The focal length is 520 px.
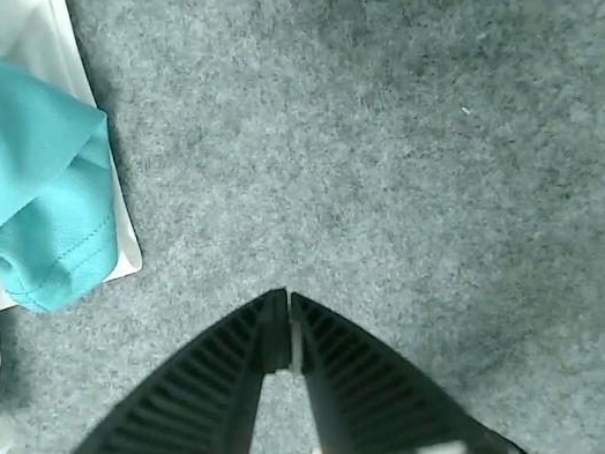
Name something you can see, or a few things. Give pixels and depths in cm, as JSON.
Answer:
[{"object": "teal shirt", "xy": [27, 186], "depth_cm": 17.4}]

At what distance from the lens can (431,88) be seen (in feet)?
0.64

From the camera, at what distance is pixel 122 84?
0.652 feet

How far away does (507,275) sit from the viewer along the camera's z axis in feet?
0.73

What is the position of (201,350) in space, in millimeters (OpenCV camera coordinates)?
(-20, 25, 107)

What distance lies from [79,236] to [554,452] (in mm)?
237

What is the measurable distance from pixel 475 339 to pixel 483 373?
0.02 meters

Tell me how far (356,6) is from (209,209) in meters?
0.10

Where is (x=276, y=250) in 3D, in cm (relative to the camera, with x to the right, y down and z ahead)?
(-1.1, 1.0, 21.9)

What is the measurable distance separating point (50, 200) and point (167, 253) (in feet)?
0.17

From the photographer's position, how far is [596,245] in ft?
0.71

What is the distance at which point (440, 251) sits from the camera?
0.22 metres

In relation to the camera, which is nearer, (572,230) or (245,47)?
(245,47)

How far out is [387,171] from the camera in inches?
8.16

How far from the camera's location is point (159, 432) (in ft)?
0.28

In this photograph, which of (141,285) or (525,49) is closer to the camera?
(525,49)

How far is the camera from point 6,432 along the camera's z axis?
0.24 metres

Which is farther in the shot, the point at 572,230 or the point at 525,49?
the point at 572,230
